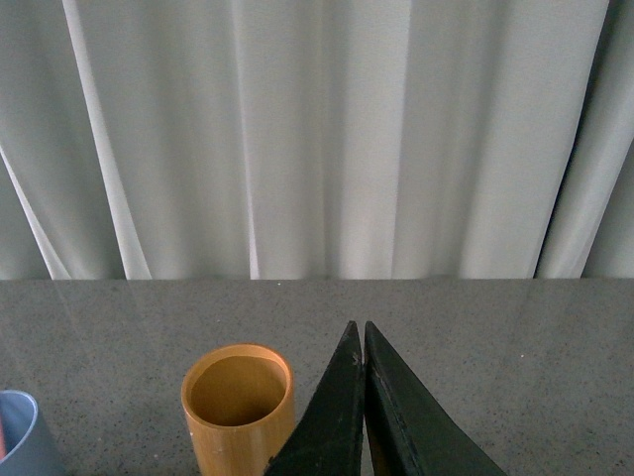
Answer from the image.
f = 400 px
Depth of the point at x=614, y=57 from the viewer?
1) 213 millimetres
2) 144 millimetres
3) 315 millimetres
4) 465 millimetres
4
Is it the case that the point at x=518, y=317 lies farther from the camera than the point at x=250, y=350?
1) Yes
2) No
1
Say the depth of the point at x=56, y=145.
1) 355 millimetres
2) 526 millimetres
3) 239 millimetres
2
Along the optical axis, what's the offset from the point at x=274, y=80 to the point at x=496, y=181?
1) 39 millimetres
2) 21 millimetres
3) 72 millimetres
3
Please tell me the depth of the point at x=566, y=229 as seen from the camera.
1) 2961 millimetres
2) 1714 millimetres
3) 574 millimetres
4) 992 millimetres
3
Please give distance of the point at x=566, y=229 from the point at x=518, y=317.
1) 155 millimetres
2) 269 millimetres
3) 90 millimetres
1
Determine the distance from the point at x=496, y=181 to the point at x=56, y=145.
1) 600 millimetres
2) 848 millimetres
1
